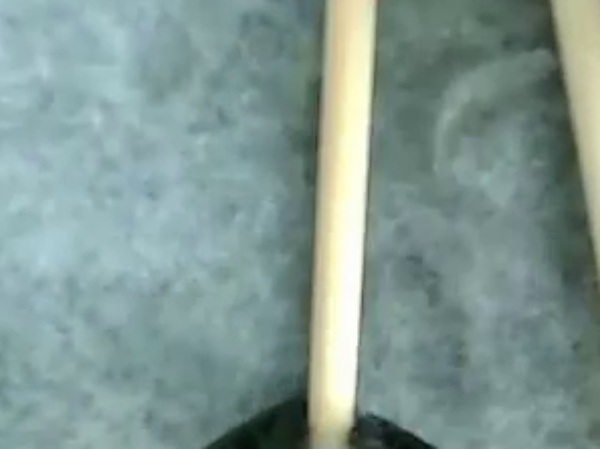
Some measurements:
Operator: quick q: pixel (598, 213) under 7 in from the cam?
Options: No | Yes
Robot: Yes
Operator: What's the z-distance of pixel (431, 423) from the camera?
Options: 9.8 in | 20.6 in | 4.7 in | 2.2 in
Robot: 4.7 in
Operator: In this picture, how far from the camera is pixel (451, 407)?
Options: 4.6 in | 20.9 in | 9.8 in | 2.2 in
Robot: 4.6 in
Operator: Would pixel (570, 217) be more than 2.6 in from the camera in this shot?
Options: Yes | No
Robot: Yes
Operator: Where along the depth axis is pixel (162, 45), counting from the camera?
Options: 2.0 in | 4.4 in | 0.4 in | 0.9 in
Robot: 4.4 in
